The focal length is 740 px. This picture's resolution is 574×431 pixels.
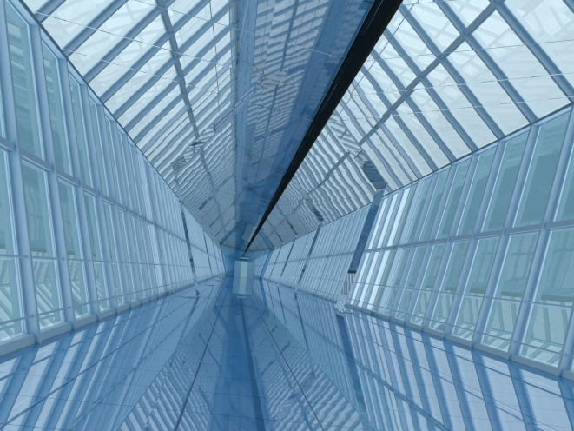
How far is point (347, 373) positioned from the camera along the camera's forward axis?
921 cm

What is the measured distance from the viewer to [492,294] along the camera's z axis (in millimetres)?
15427

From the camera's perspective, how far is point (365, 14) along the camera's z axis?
7.17 meters

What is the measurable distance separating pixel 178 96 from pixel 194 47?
3.77m

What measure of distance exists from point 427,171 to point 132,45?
46.5ft

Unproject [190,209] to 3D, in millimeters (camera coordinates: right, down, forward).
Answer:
(-5731, -366, 44695)

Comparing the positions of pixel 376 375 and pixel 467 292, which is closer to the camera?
pixel 376 375

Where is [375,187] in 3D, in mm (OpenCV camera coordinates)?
(3139, -1044, 26906)

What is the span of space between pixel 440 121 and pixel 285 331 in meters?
4.89

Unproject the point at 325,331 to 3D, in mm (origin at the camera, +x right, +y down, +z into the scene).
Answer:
(739, 2209, 15751)

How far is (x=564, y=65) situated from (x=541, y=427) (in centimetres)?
556

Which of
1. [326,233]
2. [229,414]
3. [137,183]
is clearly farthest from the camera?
[326,233]

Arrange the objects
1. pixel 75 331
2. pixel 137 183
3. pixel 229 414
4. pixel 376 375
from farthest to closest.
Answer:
pixel 137 183, pixel 75 331, pixel 376 375, pixel 229 414

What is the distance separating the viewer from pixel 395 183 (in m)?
26.2

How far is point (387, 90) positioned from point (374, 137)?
4439 mm

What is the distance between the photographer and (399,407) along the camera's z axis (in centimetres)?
712

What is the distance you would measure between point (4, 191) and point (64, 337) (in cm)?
1633

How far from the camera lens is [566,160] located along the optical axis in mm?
13706

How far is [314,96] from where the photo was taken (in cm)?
1105

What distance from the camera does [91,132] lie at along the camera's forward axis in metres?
15.1

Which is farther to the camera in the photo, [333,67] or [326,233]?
[326,233]

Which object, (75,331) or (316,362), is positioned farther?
(75,331)

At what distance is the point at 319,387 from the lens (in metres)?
7.85
